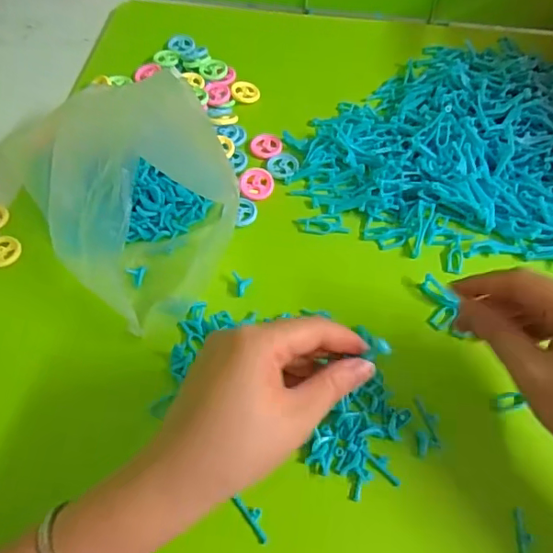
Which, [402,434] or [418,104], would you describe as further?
[418,104]

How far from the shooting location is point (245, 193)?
45.8 cm

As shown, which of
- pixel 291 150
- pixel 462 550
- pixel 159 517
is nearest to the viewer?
pixel 159 517

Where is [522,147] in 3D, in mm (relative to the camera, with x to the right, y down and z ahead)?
(214, -112, 464)

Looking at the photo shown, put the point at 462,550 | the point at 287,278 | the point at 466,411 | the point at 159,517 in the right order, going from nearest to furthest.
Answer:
the point at 159,517 < the point at 462,550 < the point at 466,411 < the point at 287,278

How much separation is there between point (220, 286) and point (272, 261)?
0.155 feet

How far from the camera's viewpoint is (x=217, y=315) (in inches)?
15.75

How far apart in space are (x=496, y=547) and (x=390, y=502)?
0.066 m

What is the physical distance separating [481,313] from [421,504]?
0.417ft

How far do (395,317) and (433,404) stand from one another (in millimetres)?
71

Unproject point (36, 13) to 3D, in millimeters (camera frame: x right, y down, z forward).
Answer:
(-268, -294, 596)

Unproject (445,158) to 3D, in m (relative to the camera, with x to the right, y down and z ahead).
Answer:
(0.146, -0.101, 0.458)

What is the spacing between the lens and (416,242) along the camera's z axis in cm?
43.8

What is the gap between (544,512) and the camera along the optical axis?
1.076 ft

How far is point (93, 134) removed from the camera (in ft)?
1.224

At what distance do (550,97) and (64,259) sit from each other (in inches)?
17.56

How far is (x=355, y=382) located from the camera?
1.003ft

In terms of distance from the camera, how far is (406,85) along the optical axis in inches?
20.58

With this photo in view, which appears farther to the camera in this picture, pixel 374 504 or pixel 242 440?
pixel 374 504

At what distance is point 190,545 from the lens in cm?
30.7

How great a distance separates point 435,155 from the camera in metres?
0.461

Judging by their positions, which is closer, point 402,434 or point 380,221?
point 402,434

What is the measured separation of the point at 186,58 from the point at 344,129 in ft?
0.602
